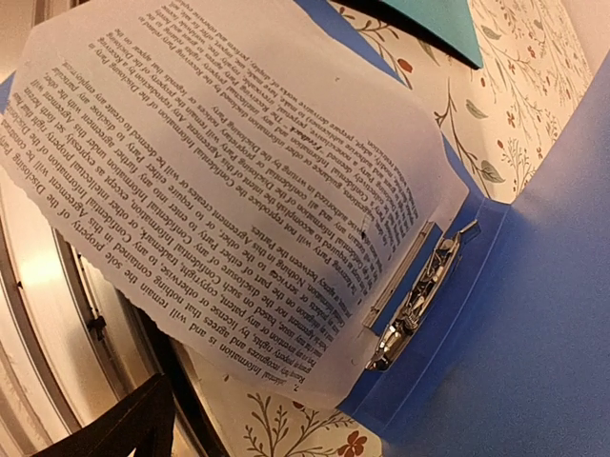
I want to know how far point (519, 137) is from the camera. Round it. Write numbers in words.
Answer: twenty-two centimetres
Which is farther away in this picture, point (433, 86) or the metal clip at (419, 305)?
Answer: point (433, 86)
Where along the depth axis is point (209, 63), counting from the camera? Round it. Write numbers in words.
Answer: twelve centimetres
Taking depth into account, what's the distance between the metal clip at (419, 305) and point (193, 152)? Round it. Write numbers in words.
Answer: thirteen centimetres
Order point (397, 64) and point (193, 152) by distance to the camera: which is closest?
Answer: point (193, 152)
Range to point (249, 293)? Round it. Write numbers in words.
Answer: twelve centimetres
depth from camera for point (247, 235)
Round it. Write numbers in words.
Answer: twelve centimetres
Please compute the straight-line distance between point (433, 86) and point (397, 64). Round it. Write numbers in words.
Answer: three centimetres
